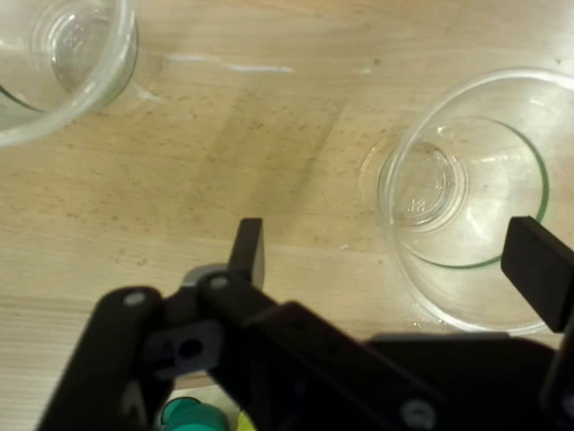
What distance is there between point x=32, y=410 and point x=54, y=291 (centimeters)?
~7.2 centimeters
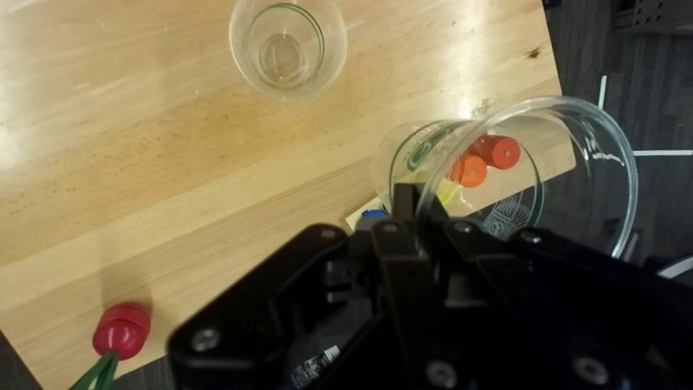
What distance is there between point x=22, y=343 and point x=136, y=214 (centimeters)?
~18.5 centimeters
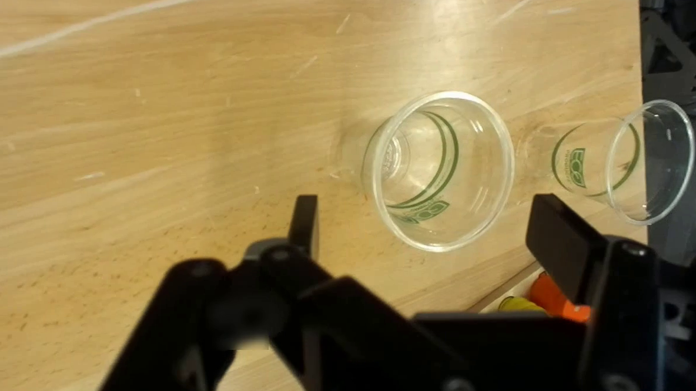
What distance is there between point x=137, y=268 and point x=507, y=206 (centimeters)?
~31.1 centimeters
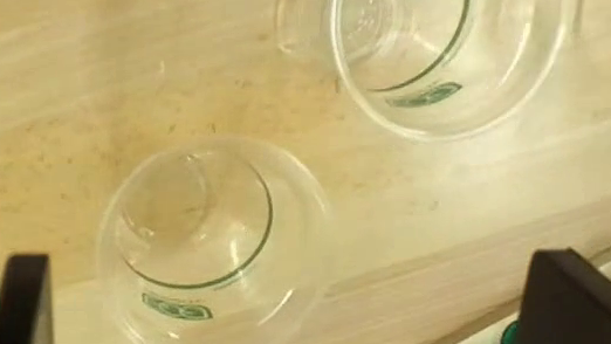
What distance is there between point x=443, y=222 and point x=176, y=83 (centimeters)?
~15.8 centimeters
